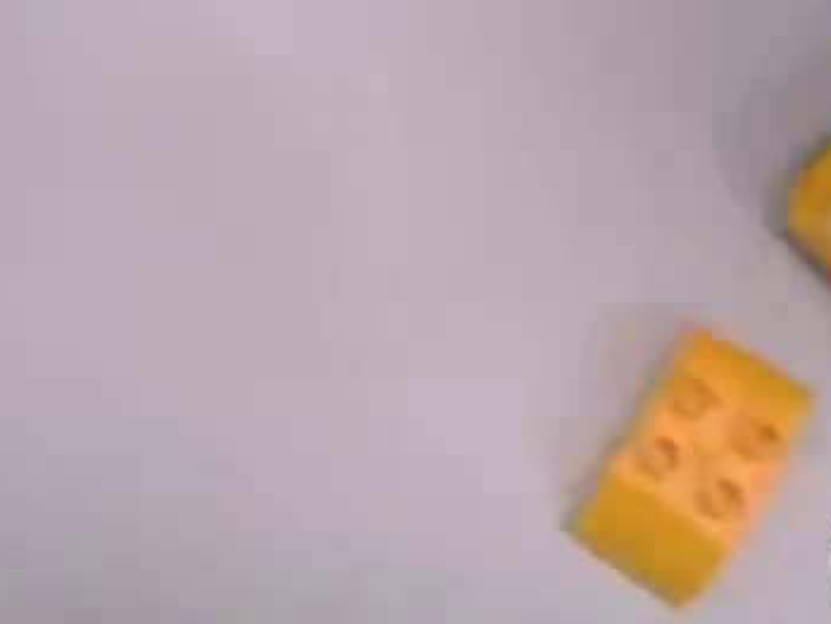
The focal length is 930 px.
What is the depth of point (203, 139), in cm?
27.8
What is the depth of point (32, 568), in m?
0.232
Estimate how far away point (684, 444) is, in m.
0.211
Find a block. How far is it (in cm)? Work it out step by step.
Location: (679, 496)
Edges: (629, 575), (762, 361)
Size in the image = √((762 − 629)² + (575 − 361)²) = 252 px
Actual size ≈ 5.9 cm
Depth = focal length × actual size ÷ size in the image = 930 × 5.9 ÷ 252 = 21.8 cm
